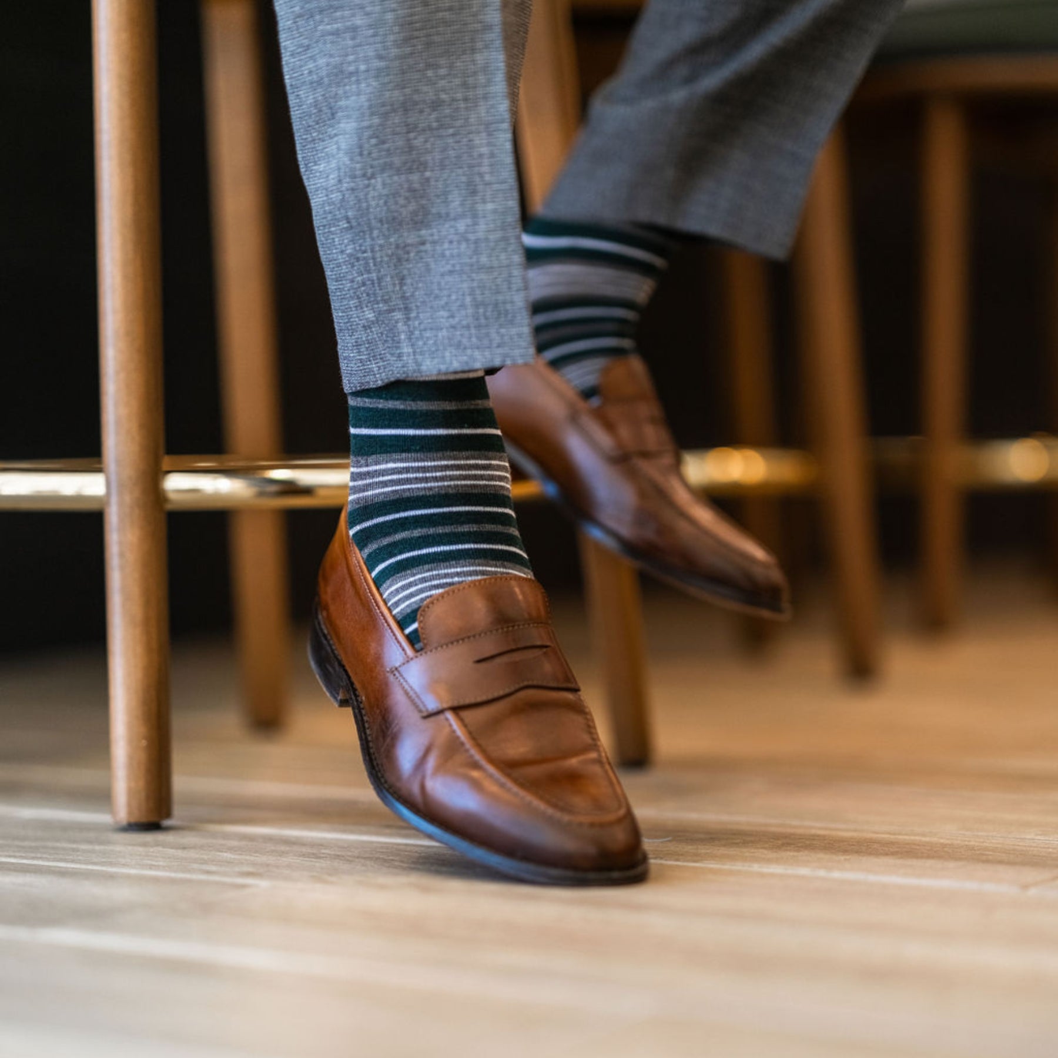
Operator: depth of the striped dress sock at pixel x=429, y=491
A. 2.1 m B. 1.3 m
Robot: B
Operator: Which is farther away in this picture, the wooden stool leg at pixel x=838, y=401 or the penny loafer strap at pixel x=485, y=668?
A. the wooden stool leg B. the penny loafer strap
Robot: A
Operator: How far back from the lens is the brown leather penny loafer at pixel x=474, y=724?
A. 1.2 m B. 0.6 m
Robot: A
Operator: Which is the far one, the spot at pixel x=191, y=146 or the spot at pixel x=81, y=489?
A. the spot at pixel x=191, y=146 B. the spot at pixel x=81, y=489
Robot: A
Operator: From the camera, how far is the spot at pixel x=449, y=399?
A. 0.7 m B. 1.3 m C. 0.4 m
Robot: B
Operator: Compute the depth of the spot at pixel x=74, y=29 in camera coordinates.
A. 5.6 m B. 3.6 m C. 2.4 m
Robot: C
